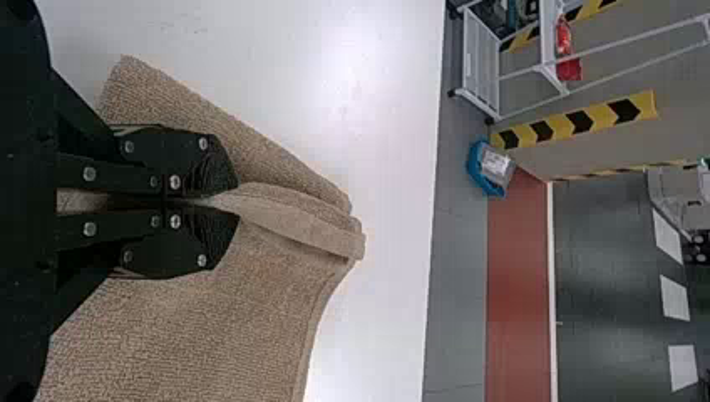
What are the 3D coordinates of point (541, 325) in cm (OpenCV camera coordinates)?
(120.7, 84.2, 240.6)

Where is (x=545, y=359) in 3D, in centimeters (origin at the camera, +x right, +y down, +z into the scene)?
(121.8, 105.5, 237.9)

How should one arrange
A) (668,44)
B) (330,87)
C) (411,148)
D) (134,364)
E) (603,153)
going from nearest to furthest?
1. (134,364)
2. (330,87)
3. (411,148)
4. (668,44)
5. (603,153)

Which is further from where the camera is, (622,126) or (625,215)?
(625,215)

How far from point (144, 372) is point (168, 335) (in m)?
0.021

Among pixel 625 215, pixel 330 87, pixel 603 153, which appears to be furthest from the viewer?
pixel 625 215

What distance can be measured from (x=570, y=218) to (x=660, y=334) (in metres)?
3.112

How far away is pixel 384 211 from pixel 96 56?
26.5cm

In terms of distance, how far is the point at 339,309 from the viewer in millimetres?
327

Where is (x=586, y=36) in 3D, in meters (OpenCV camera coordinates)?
(1.215, -0.877, 1.932)

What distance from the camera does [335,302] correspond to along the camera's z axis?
324 millimetres

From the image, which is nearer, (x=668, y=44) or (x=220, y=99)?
(x=220, y=99)

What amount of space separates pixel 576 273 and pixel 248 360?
3.336 meters

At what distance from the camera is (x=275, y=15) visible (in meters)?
0.319

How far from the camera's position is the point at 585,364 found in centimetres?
284.8

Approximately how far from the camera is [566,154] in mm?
2183

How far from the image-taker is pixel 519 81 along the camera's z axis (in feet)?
6.994

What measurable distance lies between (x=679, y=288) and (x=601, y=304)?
399.3 cm

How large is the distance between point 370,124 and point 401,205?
3.62 inches

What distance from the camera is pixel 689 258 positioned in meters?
6.810

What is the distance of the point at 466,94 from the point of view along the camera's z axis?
198.4 cm

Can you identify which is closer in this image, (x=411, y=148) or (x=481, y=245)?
(x=411, y=148)

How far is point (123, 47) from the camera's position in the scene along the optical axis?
23.5cm
